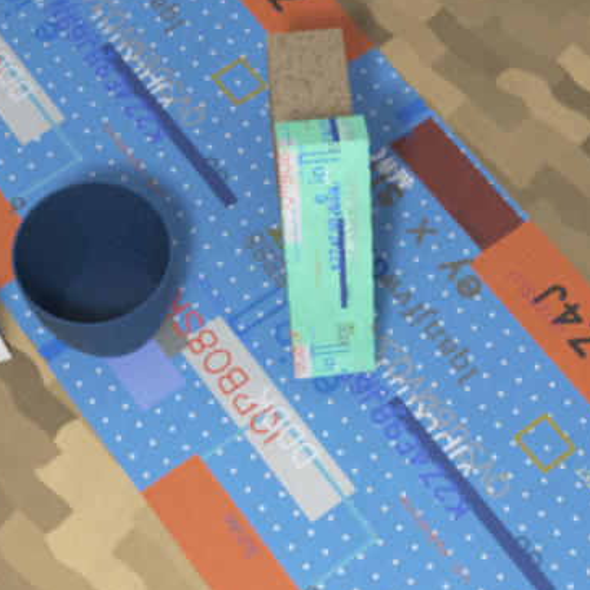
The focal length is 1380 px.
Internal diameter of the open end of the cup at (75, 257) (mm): 88
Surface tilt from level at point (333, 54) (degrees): 0
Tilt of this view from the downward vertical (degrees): 24
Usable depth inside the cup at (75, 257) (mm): 83
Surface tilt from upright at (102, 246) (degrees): 16
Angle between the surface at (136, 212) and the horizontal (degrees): 86
